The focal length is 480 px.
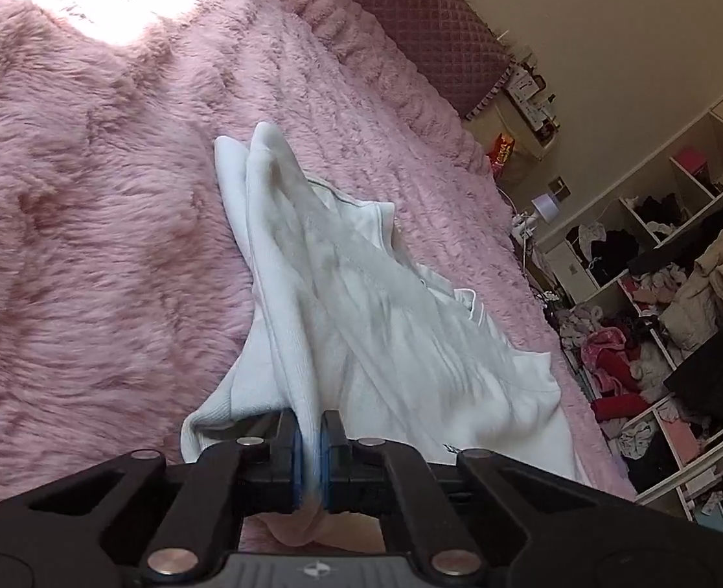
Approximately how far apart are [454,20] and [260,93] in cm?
166.7

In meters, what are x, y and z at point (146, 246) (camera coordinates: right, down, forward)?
(-0.087, -0.020, 0.185)

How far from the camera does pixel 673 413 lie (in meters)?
1.94

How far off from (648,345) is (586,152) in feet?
3.77

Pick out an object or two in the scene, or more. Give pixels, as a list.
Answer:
- white shirt (365, 314)

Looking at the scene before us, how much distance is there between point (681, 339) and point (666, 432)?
47.7 centimetres

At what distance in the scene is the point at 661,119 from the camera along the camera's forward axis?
245.4 centimetres

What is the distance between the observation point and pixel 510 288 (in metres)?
0.99

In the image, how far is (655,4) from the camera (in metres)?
1.94

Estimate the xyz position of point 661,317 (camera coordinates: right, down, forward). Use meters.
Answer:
(1.544, 0.112, 2.144)

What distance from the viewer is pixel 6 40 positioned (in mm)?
162

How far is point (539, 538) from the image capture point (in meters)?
0.06

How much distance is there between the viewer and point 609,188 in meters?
2.76

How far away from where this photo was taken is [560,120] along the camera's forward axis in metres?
2.40

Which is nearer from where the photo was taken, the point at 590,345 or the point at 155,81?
the point at 155,81

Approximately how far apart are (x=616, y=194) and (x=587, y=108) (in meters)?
0.68

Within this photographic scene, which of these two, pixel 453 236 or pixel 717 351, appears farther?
pixel 717 351

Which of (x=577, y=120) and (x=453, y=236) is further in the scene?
(x=577, y=120)
